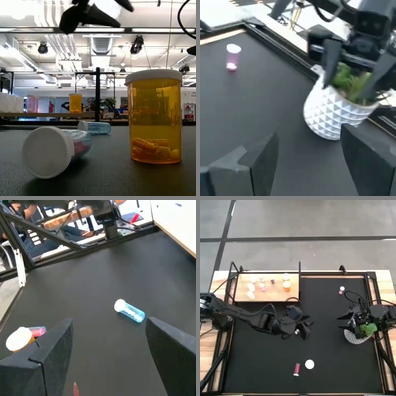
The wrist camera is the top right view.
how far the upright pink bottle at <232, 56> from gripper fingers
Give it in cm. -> The gap is 36.7 centimetres.
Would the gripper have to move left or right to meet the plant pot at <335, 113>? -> Going by the photo, right.
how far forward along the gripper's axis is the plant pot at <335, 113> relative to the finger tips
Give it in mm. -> 216 millimetres from the fingertips.
